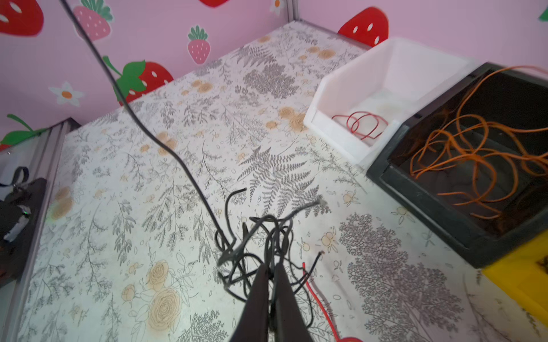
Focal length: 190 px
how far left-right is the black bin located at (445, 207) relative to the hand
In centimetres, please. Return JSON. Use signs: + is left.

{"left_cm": -16.6}

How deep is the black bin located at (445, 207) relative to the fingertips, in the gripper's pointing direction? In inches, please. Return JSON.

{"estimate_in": 3.2}

